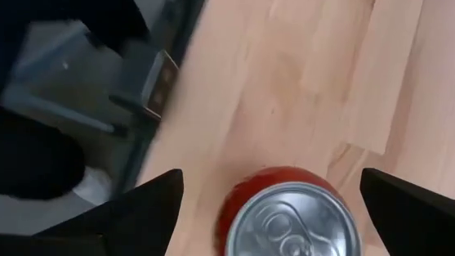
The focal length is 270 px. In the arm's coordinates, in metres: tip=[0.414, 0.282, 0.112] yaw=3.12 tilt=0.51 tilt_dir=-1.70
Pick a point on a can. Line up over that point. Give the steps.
Can: pixel (287, 236)
Going straight down, the gripper lands at: (276, 178)
Offset right in the picture ≈ 0.003 m
Offset up in the picture ≈ -0.022 m
Picture right, in the arm's axes = (cos(yaw), sin(yaw)) = (cos(3.12), sin(3.12)) = (-1.000, 0.022)
Picture up, in the arm's axes = (-sin(yaw), cos(yaw)) = (-0.022, -1.000)
Move = offset right × picture right + offset up × picture up = 0.003 × (-1.000, 0.022) + (-0.022) × (-0.022, -1.000) = (-0.003, 0.022) m
New position = tip + move = (0.414, 0.282) + (-0.003, 0.022) = (0.411, 0.304) m
Distance to move = √((-0.003)² + 0.022²) = 0.022 m
Lined up to begin with (within 0.02 m)? 0.022 ≥ 0.02, so no
